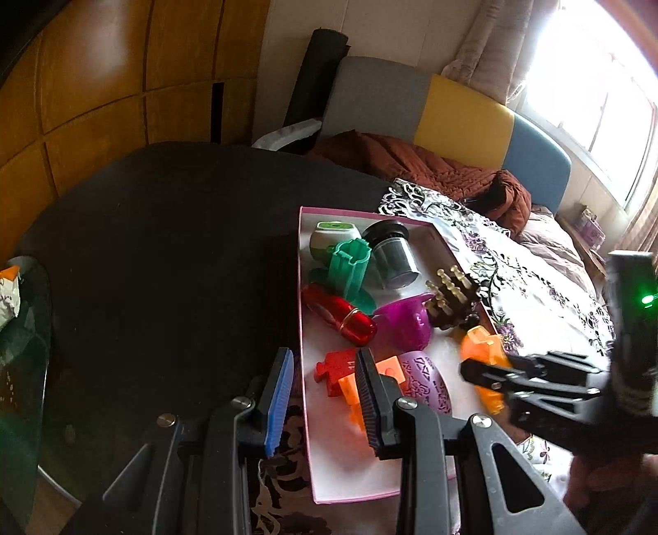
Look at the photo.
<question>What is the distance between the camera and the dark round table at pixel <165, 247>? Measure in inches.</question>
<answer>10.2 inches</answer>
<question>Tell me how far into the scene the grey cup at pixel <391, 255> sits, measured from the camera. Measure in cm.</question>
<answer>24.4 centimeters</answer>
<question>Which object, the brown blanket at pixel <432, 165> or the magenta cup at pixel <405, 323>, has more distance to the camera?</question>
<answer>The brown blanket</answer>
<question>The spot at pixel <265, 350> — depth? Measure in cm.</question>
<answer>19.9 centimeters</answer>
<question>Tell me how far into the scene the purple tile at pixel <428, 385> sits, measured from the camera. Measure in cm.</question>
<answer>16.5 centimeters</answer>
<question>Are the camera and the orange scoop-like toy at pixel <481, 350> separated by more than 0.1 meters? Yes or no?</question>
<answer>Yes</answer>
